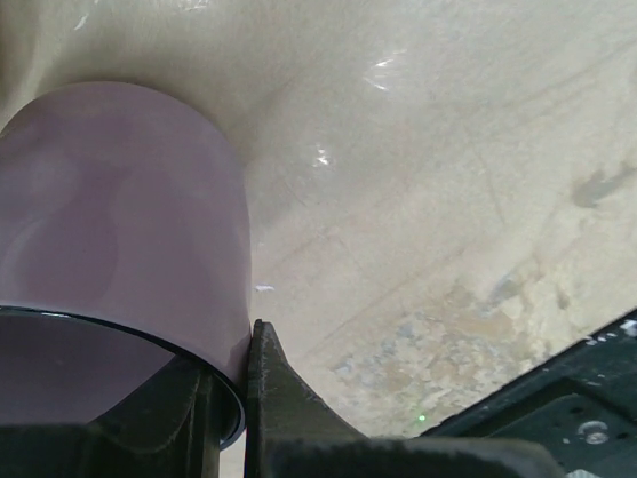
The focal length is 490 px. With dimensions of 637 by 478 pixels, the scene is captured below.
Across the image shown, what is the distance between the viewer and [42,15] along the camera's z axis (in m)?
0.141

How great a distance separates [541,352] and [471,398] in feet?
0.153

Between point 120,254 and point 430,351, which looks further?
point 430,351

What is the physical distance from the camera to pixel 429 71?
0.528 feet

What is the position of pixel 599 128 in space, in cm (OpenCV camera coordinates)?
(9.4, -3.7, 17.7)

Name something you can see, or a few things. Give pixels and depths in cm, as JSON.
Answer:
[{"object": "mauve mug", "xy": [103, 222], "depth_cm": 10.3}]

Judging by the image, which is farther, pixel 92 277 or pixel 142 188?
pixel 142 188

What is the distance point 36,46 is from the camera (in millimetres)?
147

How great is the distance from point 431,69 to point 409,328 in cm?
12.3

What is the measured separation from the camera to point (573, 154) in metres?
0.183

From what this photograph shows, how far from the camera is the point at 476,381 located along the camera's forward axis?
265 millimetres

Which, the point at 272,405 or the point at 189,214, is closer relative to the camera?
the point at 272,405

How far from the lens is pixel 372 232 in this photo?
0.200m

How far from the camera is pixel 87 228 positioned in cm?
10.0

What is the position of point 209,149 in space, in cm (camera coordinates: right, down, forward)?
(-3.4, -2.8, 15.0)

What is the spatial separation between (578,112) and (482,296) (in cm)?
8.7

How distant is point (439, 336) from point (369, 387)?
51 millimetres

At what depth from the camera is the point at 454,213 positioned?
0.196m
